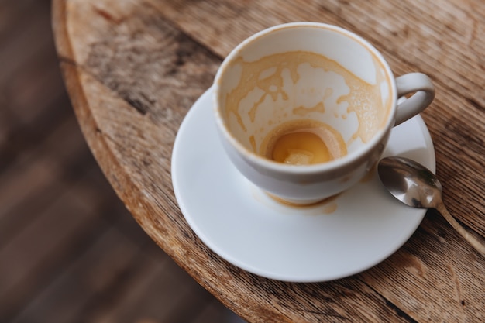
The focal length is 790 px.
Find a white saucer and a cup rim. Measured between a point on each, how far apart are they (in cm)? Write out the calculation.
White saucer: pixel (283, 225), depth ≈ 43.2 cm
Cup rim: pixel (316, 166), depth ≈ 38.5 cm
Gap across the image ≈ 3.6 cm
Depth gap = 43.2 - 38.5 = 4.7 cm
Total distance = sqrt(gap across the image^2 + depth gap^2) = sqrt(3.6^2 + 4.7^2) = 5.9 cm
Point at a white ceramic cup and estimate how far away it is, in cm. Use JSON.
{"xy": [315, 95], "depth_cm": 47.2}
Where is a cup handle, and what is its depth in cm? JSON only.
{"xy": [416, 98], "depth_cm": 41.8}
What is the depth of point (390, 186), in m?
0.43
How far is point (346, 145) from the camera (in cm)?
46.6
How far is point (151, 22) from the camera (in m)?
0.54
